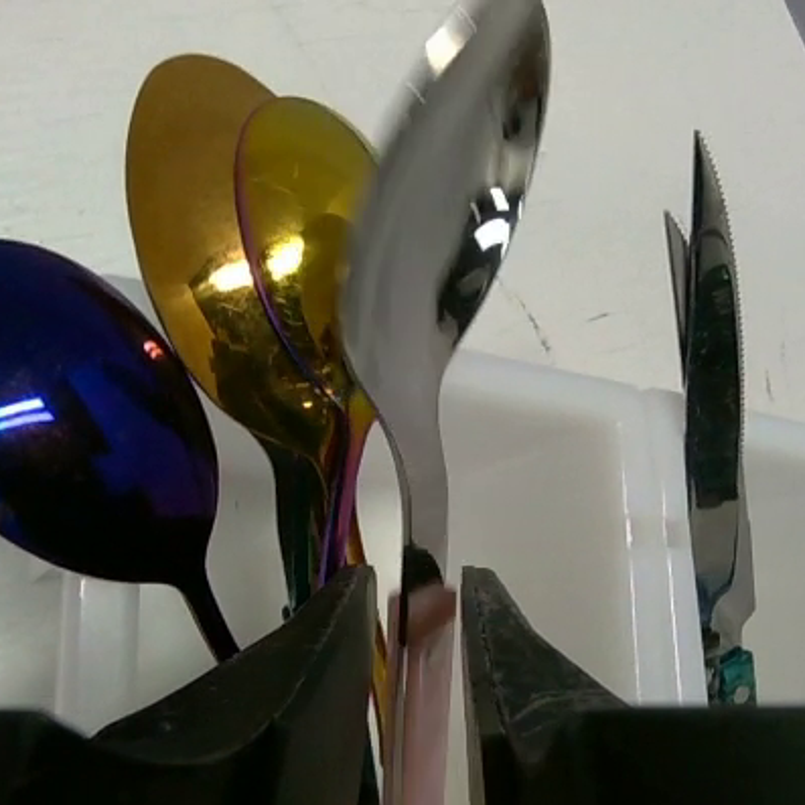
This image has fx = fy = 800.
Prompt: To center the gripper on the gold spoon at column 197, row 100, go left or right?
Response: Left.

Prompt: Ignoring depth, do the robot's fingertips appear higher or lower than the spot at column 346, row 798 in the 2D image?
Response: Higher.

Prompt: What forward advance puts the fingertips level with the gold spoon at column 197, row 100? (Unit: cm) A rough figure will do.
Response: 5 cm.

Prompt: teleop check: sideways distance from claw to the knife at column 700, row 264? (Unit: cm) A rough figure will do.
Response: Right by 6 cm.

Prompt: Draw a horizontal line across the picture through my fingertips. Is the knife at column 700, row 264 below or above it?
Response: Above.

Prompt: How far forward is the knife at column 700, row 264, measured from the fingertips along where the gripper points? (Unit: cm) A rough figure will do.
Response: 7 cm.

